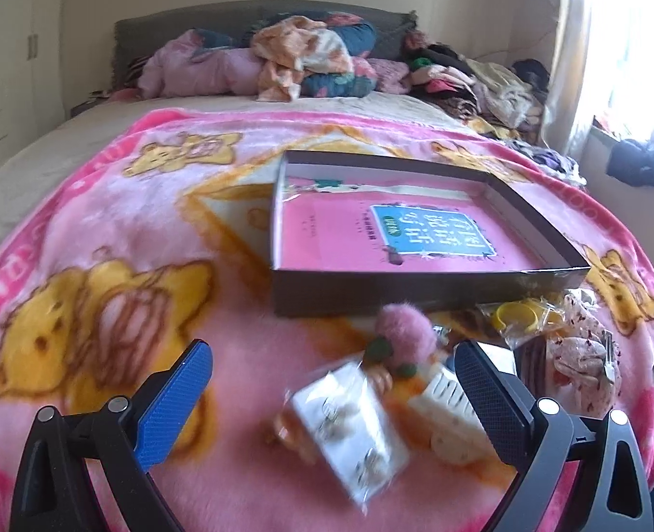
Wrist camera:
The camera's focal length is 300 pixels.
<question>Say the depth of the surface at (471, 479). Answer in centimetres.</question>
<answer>Roughly 11.7 centimetres.</answer>
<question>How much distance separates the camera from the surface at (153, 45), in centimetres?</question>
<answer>The depth is 132.5 centimetres.</answer>
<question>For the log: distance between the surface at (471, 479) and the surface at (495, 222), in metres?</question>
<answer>Straight line: 0.305 metres.</answer>
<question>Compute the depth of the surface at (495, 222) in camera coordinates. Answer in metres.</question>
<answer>About 0.330 metres.</answer>
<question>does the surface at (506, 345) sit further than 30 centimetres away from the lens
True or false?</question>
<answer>False</answer>
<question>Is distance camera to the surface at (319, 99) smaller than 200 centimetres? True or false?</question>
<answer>True</answer>
